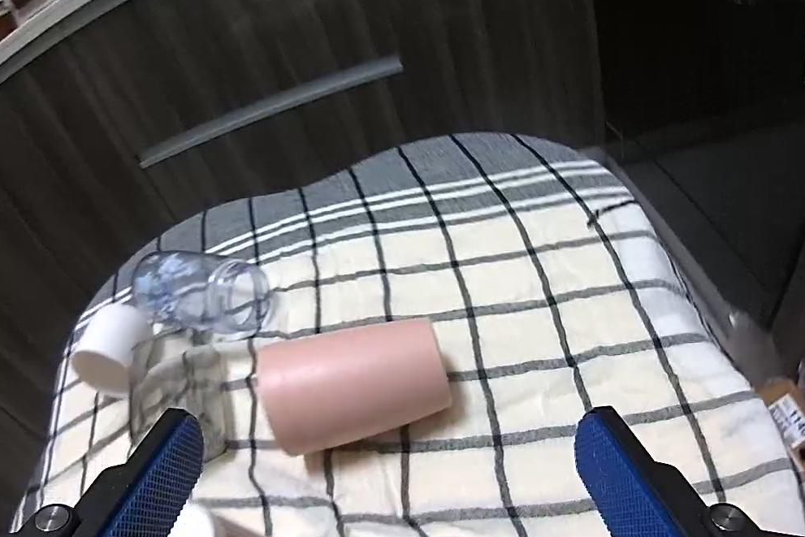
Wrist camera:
> Does the pink cup have a width larger than 100 mm?
no
> please estimate depth for the pink cup
(Unit: millimetres)
approximately 276 mm
> Tell me the actual length of the pink cup. (Unit: millimetres)
approximately 105 mm
